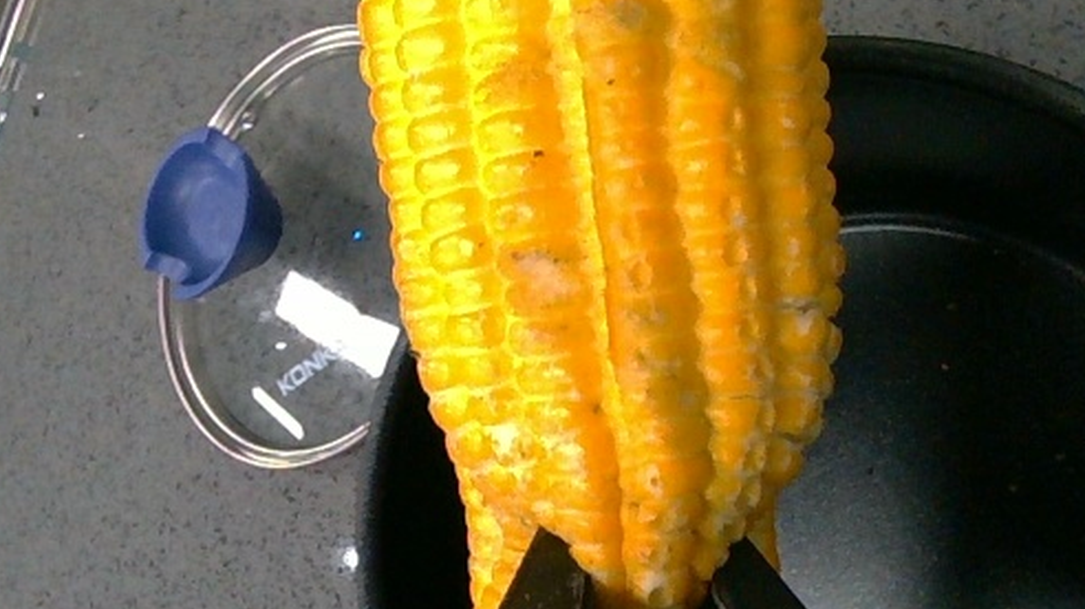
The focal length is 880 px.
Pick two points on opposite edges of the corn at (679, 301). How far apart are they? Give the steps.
Actual size ≈ 4.5 cm
Endpoints: (407, 323), (836, 289)
Size in the image = √((836 - 407)² + (323 - 289)²) = 430 px
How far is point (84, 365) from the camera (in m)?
0.429
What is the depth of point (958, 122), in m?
0.153
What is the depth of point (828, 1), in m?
0.243
